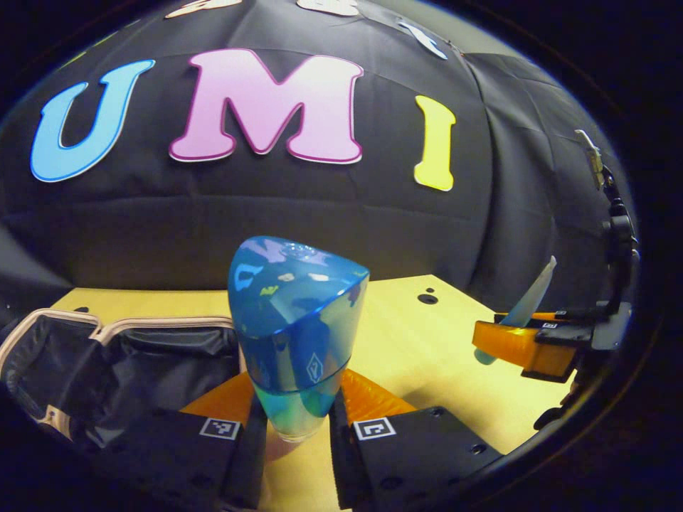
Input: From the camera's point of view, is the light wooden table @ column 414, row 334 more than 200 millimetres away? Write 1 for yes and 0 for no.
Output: 1
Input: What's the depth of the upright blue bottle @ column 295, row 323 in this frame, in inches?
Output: 2.0 inches
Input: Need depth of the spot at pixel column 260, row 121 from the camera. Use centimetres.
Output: 32.8 centimetres
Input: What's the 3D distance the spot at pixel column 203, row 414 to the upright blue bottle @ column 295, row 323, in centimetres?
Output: 7.2 centimetres
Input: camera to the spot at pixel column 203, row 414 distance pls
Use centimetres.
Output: 5.9 centimetres
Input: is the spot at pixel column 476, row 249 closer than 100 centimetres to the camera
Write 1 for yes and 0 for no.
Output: 1
